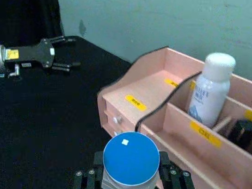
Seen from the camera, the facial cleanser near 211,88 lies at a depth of 24.1 cm.
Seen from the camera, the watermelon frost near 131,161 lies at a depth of 14.5 cm.
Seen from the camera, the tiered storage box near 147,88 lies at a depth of 37.2 cm.
